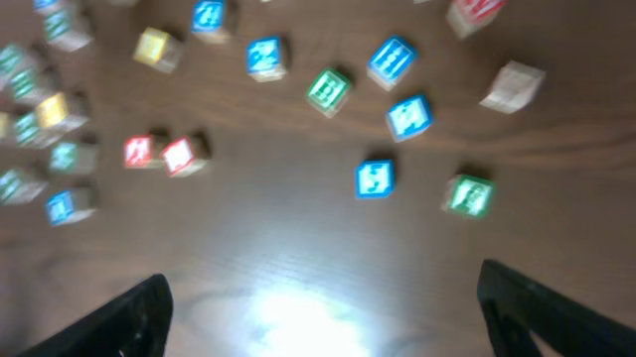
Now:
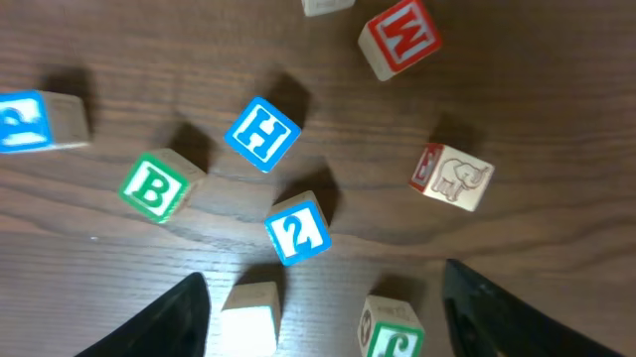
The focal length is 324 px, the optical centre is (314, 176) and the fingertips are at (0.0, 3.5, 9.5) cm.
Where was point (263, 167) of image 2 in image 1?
[388, 80]
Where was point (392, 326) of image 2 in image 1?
[470, 181]
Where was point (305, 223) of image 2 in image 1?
[413, 113]
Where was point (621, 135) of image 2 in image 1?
out of view
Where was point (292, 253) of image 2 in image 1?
[402, 132]
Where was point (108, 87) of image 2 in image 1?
[301, 42]
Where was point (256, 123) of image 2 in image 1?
[389, 51]
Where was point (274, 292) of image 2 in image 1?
[389, 164]
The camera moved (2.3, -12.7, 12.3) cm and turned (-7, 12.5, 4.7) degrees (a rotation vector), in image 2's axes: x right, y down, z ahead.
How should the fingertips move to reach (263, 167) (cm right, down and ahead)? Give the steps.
Same point in image 1: (388, 80)
Lens distortion: small
With the camera's turn undone = (388, 80) rotated by (7, -12.5, -4.7) degrees = (308, 35)
Parallax in y = 35 - 167 = -132 px
Pixels from centre = 35 - 176 = -141 px
Depth = (focal length * move down - pixels from centre * move ahead) / parallax = (324 * (-12.7) - (-141) * 12.3) / (-132) = (-4114.8 - (-1734.3)) / (-132) = -2380.5 / (-132) = 18.0 cm
Right of the camera = (x - centre x) * depth / focal length = (263 - 314) * 18.0 / 324 = -2.8 cm
Down from the camera = (y - centre y) * depth / focal length = (167 - 176) * 18.0 / 324 = -0.5 cm
Offset = (right, down, depth) - fingertips = (-2.8, -0.5, 18.0) - (0.0, 3.5, 9.5) = (-2.8, -4.0, 8.5) cm
Between the fingers? no
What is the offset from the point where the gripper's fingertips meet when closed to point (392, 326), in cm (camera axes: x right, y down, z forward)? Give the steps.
Same point in image 1: (470, 181)
Lens distortion: small
With the camera's turn undone = (470, 181) rotated by (7, -12.5, -4.7) degrees = (389, 133)
Parallax in y = 133 - 326 = -193 px
Pixels from centre = 133 - 176 = -43 px
Depth = (focal length * move down - pixels from centre * move ahead) / parallax = (324 * (-12.7) - (-43) * 12.3) / (-193) = (-4114.8 - (-528.9)) / (-193) = -3585.9 / (-193) = 18.6 cm
Right of the camera = (x - centre x) * depth / focal length = (392 - 314) * 18.6 / 324 = 4.5 cm
Down from the camera = (y - centre y) * depth / focal length = (326 - 176) * 18.6 / 324 = 8.6 cm
Offset = (right, down, depth) - fingertips = (4.5, 8.6, 18.6) - (0.0, 3.5, 9.5) = (4.5, 5.1, 9.1) cm
Between the fingers? no
